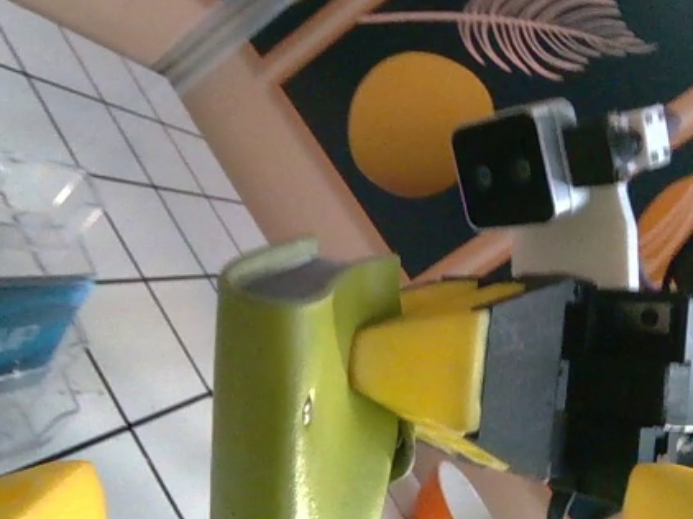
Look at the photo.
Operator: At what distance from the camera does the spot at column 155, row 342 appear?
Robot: Around 45.7 cm.
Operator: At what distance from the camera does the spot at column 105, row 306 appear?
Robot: Around 43.3 cm.
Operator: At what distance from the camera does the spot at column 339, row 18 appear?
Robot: Around 82.1 cm.
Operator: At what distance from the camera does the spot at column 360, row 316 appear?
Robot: Around 17.7 cm.
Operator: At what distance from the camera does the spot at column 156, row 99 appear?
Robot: Around 74.7 cm.
